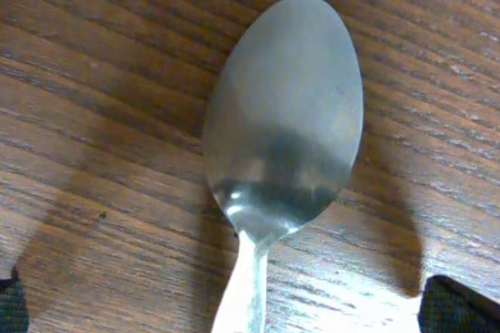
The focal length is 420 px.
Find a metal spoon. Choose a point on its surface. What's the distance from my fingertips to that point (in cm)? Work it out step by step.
Where the fingertips would meet: at (221, 300), depth ≈ 9.5 cm
Metal spoon: at (283, 120), depth ≈ 7.5 cm
Ahead = object depth − fingertip depth = 7.5 − 9.5 = -2.0 cm
Right of the fingertips ≈ 1.1 cm
Down from the fingertips ≈ -4.0 cm
Total distance = √(ahead² + right² + down²) = √((-2.0)² + 1.1² + (-4.0)²) = 4.6 cm
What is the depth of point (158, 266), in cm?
9.6
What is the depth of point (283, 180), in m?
0.07
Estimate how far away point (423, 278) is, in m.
0.10
